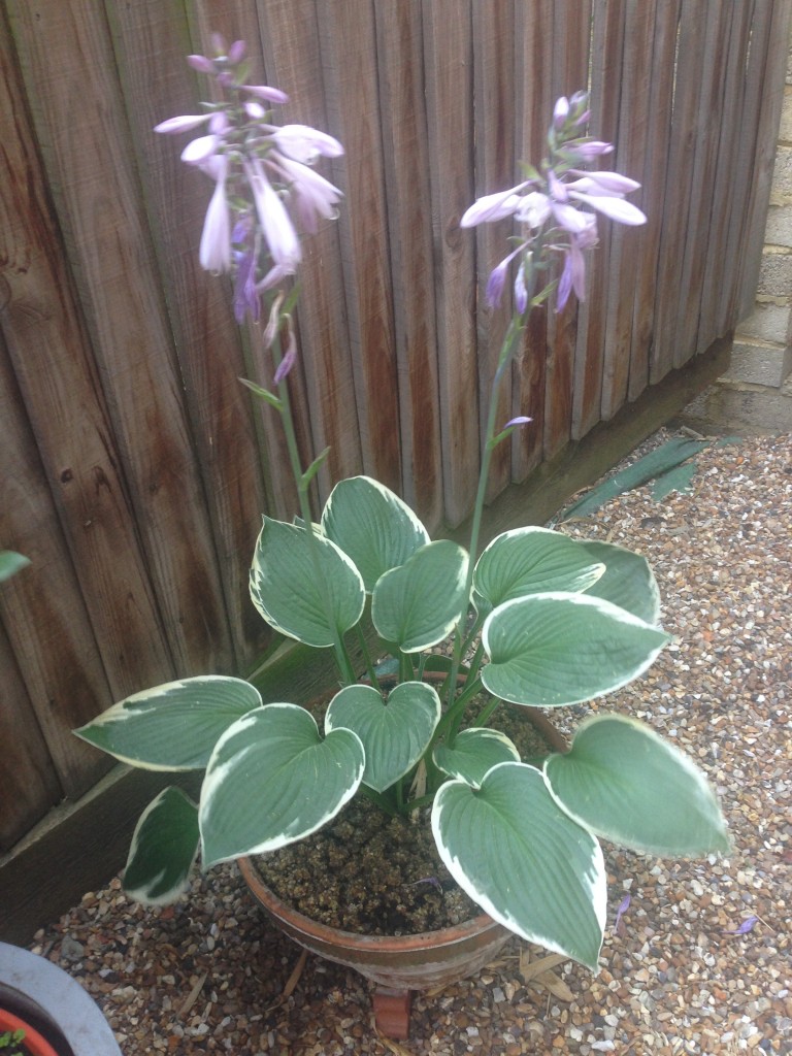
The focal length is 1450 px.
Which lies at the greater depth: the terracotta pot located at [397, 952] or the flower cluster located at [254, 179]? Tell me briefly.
The terracotta pot.

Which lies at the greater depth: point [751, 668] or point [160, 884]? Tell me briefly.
Point [751, 668].

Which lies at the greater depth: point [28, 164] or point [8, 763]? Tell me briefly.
Point [8, 763].

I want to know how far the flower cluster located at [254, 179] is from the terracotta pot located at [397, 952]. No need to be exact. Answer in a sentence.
My estimate is 0.7 meters.

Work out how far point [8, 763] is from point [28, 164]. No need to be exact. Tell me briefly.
Estimated: 0.6 meters.

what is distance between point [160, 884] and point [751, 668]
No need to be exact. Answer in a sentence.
I'd say 0.9 meters.

